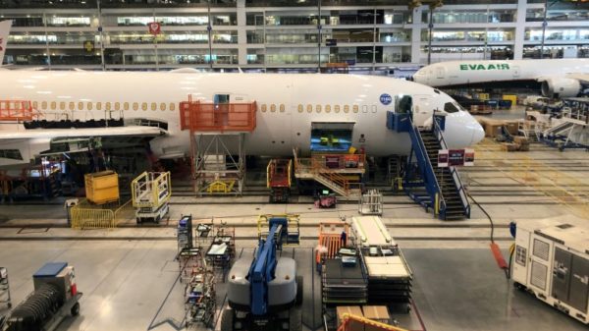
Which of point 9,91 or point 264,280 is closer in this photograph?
point 264,280

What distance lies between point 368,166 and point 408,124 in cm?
478

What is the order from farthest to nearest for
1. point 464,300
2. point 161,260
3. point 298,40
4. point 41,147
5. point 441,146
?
point 298,40 → point 441,146 → point 41,147 → point 161,260 → point 464,300

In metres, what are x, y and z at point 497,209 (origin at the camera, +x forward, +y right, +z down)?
(20.64, 8.79, 1.91)

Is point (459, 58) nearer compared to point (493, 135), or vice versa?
point (493, 135)

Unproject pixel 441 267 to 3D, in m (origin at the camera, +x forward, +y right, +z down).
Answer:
(14.69, 4.53, 3.15)

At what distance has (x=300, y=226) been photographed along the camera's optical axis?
1841 cm

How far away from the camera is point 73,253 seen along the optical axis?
15695mm

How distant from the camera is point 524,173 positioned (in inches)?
1065

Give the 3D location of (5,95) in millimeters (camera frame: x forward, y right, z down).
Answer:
(22812, -13851, -3339)

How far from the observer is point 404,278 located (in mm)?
11531

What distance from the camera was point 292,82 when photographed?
23562 millimetres

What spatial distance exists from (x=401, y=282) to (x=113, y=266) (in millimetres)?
8771

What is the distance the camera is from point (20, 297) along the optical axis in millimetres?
12688

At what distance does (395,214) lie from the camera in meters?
19.8

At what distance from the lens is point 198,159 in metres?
23.2

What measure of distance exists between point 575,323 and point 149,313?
10.4 m

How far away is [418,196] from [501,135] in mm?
19594

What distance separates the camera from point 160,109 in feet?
75.4

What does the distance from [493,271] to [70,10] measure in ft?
238

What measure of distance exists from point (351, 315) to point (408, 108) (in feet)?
46.7

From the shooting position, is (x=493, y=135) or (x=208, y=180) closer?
(x=208, y=180)

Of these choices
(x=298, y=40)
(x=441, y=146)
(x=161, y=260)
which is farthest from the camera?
(x=298, y=40)
